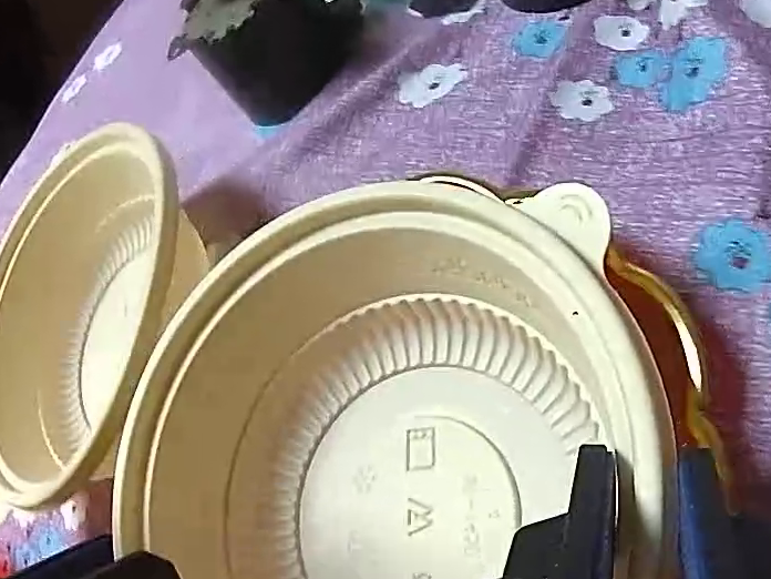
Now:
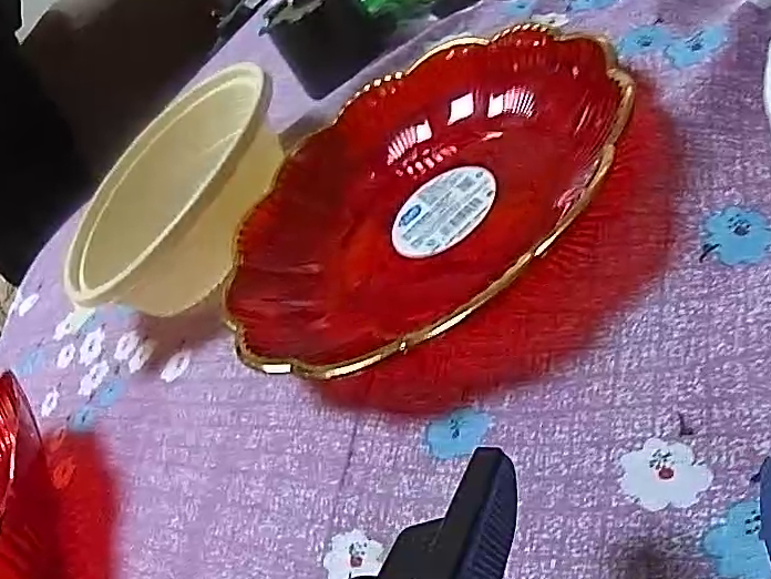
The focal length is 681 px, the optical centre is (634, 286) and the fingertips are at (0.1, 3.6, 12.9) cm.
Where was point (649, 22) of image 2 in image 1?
[747, 212]
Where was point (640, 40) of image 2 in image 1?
[731, 248]
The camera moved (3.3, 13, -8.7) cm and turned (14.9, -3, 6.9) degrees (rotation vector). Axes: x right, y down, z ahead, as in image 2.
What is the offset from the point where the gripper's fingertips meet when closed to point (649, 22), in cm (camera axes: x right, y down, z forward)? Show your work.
In image 1: (747, 212)
Lens distortion: small
With the camera's turn undone = (747, 212) rotated by (-14.9, 3, -6.9) degrees = (785, 374)
Parallax in y = 374 - 22 = 352 px
Pixels from centre = 374 - 286 = 88 px
Depth = (focal length × move down - pixels from centre × move ahead) / parallax = (681 × 13 - 88 × (-8.7)) / 352 = (8853 - (-765.6)) / 352 = 9618.6 / 352 = 27.3 cm
Right of the camera ≈ 0.6 cm
Down from the camera ≈ -11.2 cm
From the fingertips = (right, down, depth) - fingertips = (0.6, -11.2, 27.3) - (0.1, 3.6, 12.9) = (0.5, -14.8, 14.4) cm
Between the fingers? no
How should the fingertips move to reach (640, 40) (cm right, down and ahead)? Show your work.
In image 1: (731, 248)
Lens distortion: small
With the camera's turn undone = (731, 248) rotated by (-14.9, 3, -6.9) degrees = (775, 413)
Parallax in y = 413 - 40 = 373 px
Pixels from centre = 413 - 286 = 127 px
Depth = (focal length × move down - pixels from centre × move ahead) / parallax = (681 × 13 - 127 × (-8.7)) / 373 = (8853 - (-1104.9)) / 373 = 9957.9 / 373 = 26.7 cm
Right of the camera ≈ 0.2 cm
Down from the camera ≈ -10.1 cm
From the fingertips = (right, down, depth) - fingertips = (0.2, -10.1, 26.7) - (0.1, 3.6, 12.9) = (0.1, -13.7, 13.8) cm
Between the fingers? no
